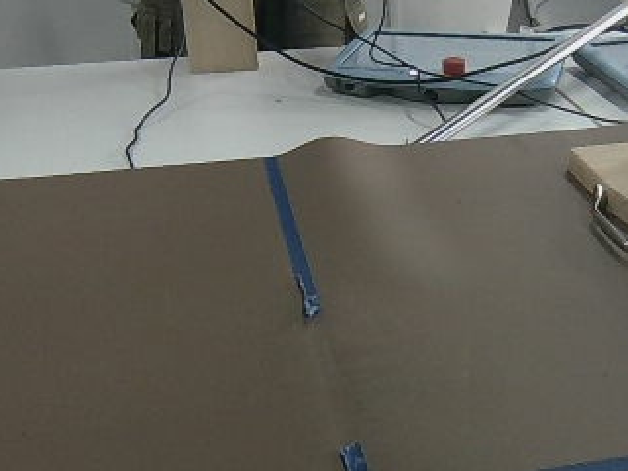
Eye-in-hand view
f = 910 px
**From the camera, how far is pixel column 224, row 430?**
0.419 metres.

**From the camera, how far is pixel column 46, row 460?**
0.409 metres.

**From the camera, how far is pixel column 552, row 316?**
0.491 metres.

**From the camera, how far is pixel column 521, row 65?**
1.156 metres.

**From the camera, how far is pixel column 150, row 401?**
0.443 metres.

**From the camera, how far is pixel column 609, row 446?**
0.390 metres.

